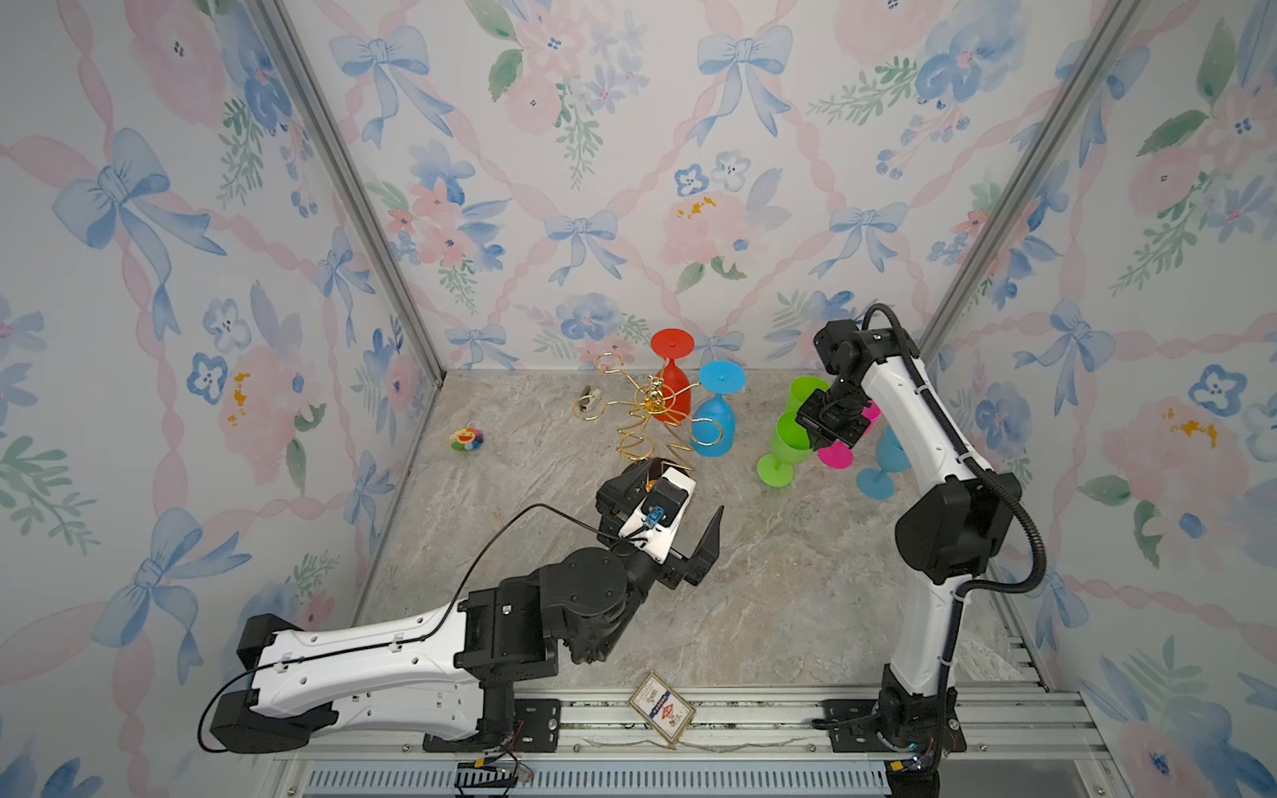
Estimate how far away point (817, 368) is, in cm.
127.5
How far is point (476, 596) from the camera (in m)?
0.454
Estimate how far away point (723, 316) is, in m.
1.149
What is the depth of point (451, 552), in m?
0.940
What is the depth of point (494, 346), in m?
1.215
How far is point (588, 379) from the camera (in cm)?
122.3
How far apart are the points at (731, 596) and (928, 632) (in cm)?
34.6
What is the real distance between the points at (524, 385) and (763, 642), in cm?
77.4
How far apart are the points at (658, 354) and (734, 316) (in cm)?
37.3
